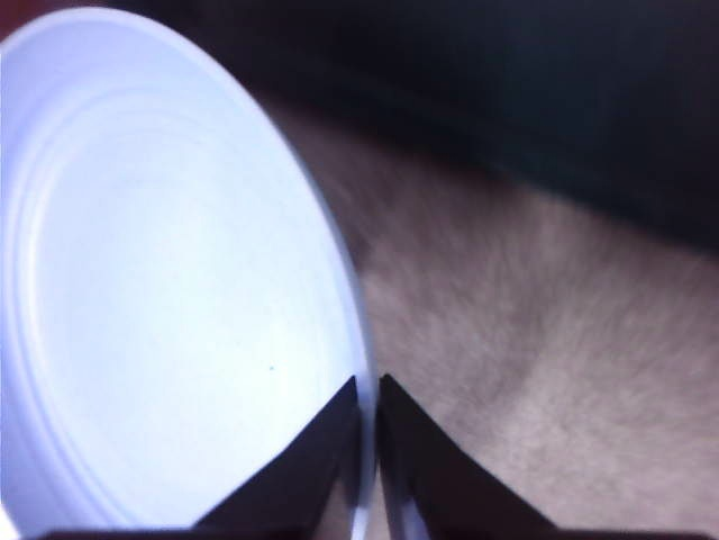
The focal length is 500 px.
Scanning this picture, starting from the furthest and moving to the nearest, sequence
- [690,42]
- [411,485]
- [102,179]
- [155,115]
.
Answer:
[102,179]
[155,115]
[690,42]
[411,485]

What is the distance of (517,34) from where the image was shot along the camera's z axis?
0.475 ft

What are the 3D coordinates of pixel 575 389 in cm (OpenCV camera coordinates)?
(6.3, 3.7, 15.5)

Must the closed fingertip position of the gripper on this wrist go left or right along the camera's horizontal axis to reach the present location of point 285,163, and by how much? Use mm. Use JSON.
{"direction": "left", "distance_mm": 24}

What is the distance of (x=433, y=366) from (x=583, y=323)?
0.05 m

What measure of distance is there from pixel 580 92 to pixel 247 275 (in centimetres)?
11.1

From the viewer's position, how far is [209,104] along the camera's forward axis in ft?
0.49

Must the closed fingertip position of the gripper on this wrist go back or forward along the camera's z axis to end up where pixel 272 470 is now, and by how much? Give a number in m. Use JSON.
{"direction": "back", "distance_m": 0.044}

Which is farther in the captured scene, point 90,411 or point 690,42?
point 90,411

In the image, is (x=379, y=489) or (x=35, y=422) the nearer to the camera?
(x=379, y=489)

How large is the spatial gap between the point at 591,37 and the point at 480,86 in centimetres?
3.1

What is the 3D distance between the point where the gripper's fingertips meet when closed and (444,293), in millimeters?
55

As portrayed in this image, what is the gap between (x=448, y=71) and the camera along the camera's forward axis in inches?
6.04

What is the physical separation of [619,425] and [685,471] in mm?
21

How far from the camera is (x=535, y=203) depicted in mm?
153

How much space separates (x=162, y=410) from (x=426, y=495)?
145 millimetres

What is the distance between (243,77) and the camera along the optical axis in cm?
18.2

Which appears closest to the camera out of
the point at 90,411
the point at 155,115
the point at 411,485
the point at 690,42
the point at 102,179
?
the point at 411,485

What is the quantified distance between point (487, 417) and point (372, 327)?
0.159 ft

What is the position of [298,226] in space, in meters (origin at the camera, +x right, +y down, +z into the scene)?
(-0.019, -0.012, 0.140)

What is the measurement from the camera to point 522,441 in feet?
0.54

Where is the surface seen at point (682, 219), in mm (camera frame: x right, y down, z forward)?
(83, -13, 135)

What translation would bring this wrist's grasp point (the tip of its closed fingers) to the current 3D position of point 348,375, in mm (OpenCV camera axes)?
(-6, -1, 14)

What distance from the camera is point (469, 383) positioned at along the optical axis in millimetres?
168

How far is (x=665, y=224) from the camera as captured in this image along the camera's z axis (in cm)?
13.6

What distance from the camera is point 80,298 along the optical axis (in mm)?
203
